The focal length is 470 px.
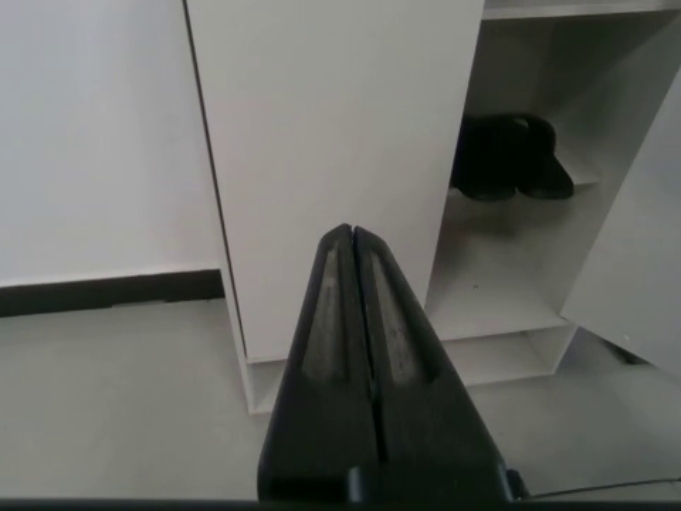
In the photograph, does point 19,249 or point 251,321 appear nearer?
point 251,321

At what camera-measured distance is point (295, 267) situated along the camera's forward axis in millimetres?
529

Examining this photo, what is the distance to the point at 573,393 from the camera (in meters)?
0.746

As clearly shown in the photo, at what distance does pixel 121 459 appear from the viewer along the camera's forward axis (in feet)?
2.038

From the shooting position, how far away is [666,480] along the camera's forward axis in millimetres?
649

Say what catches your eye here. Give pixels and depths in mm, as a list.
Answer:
- shelf (579, 180): 592 mm

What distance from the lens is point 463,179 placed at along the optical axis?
55.6 cm

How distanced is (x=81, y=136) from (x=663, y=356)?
2.729ft

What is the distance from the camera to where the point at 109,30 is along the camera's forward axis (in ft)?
1.836

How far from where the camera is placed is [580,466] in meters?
0.657

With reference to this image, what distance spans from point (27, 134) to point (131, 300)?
1.092ft

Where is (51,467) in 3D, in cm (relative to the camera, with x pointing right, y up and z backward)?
(-39.8, -29.2, -60.6)

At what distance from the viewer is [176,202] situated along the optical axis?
73.1 centimetres

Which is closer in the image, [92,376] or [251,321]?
[251,321]

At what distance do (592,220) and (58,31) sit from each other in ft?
2.322

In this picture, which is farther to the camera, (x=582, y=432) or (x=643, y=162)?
(x=582, y=432)

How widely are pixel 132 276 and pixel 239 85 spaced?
532 millimetres

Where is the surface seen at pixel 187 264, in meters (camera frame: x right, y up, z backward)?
(-0.273, -0.017, -0.812)
